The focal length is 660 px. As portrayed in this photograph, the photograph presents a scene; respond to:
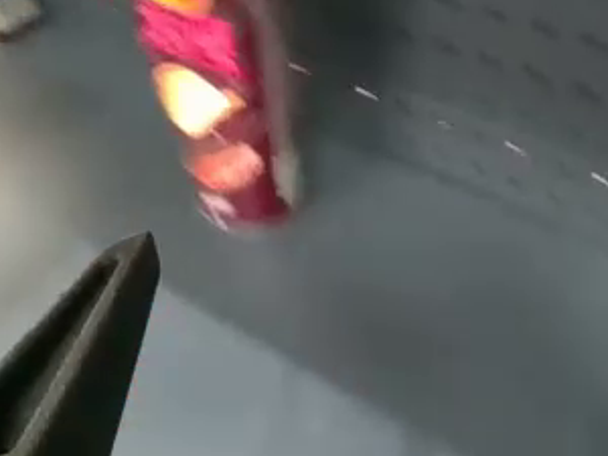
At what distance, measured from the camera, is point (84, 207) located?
1.441 ft

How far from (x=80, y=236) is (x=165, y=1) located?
176 millimetres

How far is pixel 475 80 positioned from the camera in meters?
0.340

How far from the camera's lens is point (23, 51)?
0.550 meters

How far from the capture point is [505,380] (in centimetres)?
32.1

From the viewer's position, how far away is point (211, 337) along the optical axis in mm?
367

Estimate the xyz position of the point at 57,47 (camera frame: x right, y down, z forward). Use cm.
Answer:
(-19.0, -13.9, 54.8)

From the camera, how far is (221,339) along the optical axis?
365 millimetres

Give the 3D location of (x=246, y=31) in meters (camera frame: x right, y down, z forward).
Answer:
(-0.025, -0.089, 0.313)

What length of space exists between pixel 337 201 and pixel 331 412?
0.449 ft

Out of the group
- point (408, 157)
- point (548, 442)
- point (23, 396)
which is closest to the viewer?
point (23, 396)

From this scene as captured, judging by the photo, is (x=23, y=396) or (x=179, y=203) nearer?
(x=23, y=396)

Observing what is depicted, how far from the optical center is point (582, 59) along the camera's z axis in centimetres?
29.2

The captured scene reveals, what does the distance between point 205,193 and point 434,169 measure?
137 mm

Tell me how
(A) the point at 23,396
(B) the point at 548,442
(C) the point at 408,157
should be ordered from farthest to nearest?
(C) the point at 408,157 → (B) the point at 548,442 → (A) the point at 23,396

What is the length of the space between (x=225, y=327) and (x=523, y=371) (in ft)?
0.532

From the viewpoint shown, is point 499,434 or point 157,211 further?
point 157,211

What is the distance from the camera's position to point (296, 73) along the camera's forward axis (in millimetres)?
433

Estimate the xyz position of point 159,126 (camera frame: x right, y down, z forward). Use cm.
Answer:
(-9.9, -7.0, 48.0)

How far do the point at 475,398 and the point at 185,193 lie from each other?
8.88 inches

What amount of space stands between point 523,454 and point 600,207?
0.437 feet

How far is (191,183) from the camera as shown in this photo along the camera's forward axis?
442 millimetres

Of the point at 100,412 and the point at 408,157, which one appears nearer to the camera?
the point at 100,412
